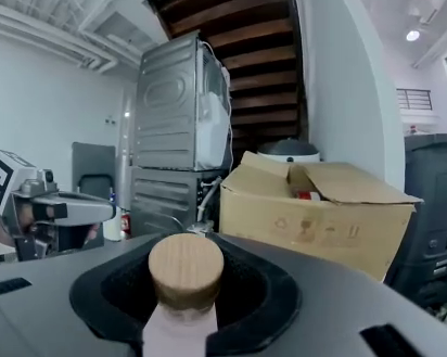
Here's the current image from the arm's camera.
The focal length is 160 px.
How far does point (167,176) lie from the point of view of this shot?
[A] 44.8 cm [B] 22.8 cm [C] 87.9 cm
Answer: [C]
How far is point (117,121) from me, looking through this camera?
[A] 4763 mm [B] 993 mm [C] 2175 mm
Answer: [C]
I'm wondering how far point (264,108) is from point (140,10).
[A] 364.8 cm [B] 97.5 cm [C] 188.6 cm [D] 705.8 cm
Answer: [C]
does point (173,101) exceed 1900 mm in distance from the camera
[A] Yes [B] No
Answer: [B]
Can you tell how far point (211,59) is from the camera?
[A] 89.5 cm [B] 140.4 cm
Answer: [A]
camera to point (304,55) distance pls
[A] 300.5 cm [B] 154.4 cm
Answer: [B]
